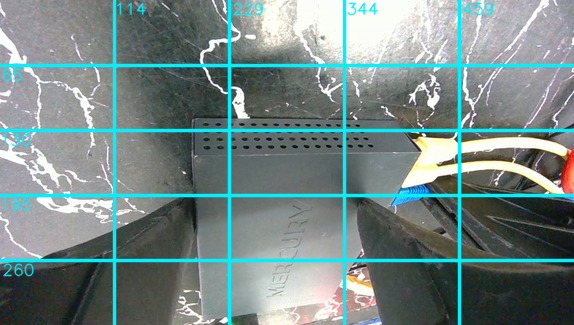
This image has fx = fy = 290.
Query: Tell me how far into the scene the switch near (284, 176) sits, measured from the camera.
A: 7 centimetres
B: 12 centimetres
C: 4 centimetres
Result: B
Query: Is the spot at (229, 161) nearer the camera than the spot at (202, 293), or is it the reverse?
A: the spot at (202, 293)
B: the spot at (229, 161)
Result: B
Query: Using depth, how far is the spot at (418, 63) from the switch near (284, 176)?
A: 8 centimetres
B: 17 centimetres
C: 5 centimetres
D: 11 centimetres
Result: A
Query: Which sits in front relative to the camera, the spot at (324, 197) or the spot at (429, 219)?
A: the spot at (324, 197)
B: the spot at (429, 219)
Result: A
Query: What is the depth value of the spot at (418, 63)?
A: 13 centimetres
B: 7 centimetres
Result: A
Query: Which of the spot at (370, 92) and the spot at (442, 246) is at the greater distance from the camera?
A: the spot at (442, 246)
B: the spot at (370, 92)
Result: B
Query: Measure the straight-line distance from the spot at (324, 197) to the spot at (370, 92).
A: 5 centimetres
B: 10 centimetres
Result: A
